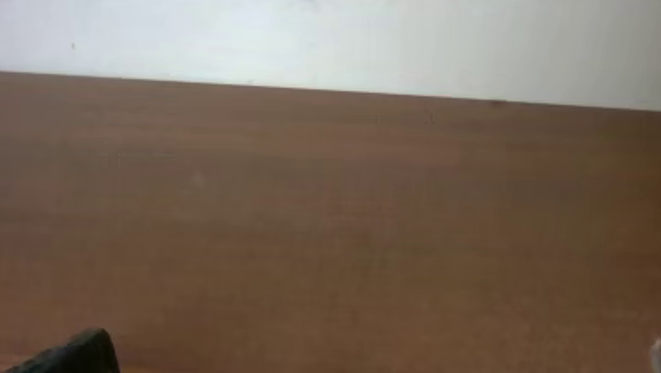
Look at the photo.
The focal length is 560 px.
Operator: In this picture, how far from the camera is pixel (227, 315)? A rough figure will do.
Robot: about 34 cm
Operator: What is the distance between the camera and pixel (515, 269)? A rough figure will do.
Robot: about 37 cm
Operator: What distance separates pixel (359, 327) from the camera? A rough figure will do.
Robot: about 33 cm
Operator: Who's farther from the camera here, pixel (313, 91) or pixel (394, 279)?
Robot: pixel (313, 91)
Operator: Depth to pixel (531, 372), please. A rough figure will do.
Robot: about 30 cm
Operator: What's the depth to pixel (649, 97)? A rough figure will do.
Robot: about 58 cm
